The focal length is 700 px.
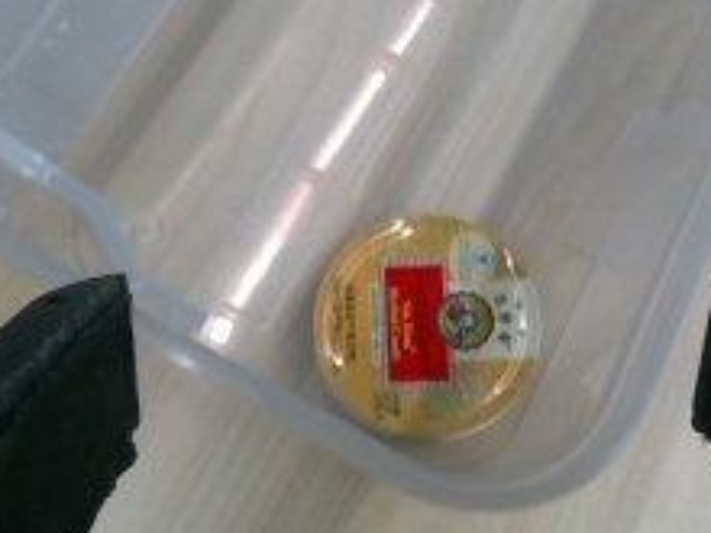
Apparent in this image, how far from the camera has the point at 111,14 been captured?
287 mm

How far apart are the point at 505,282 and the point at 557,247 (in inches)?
1.68

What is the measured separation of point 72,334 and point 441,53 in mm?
223

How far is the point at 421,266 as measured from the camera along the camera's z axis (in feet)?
0.718

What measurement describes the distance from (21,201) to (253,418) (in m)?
0.123

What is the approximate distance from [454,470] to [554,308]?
6.5 cm

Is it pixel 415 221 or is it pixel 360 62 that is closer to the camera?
pixel 415 221

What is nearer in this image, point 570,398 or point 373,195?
point 570,398

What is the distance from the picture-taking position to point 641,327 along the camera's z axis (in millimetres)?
238

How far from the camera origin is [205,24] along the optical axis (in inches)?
11.17

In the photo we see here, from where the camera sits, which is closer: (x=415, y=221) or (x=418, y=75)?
(x=415, y=221)

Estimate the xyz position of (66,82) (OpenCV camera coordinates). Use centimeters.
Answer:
(-11.5, -7.4, 27.9)

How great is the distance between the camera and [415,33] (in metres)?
0.277

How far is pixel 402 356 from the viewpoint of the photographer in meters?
0.211

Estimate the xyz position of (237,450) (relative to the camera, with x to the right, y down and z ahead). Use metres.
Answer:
(-0.039, 0.061, 0.234)

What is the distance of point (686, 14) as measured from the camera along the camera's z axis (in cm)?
27.4

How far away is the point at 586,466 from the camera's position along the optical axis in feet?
0.741

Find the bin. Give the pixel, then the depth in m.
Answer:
(8, 205), 0.265 m
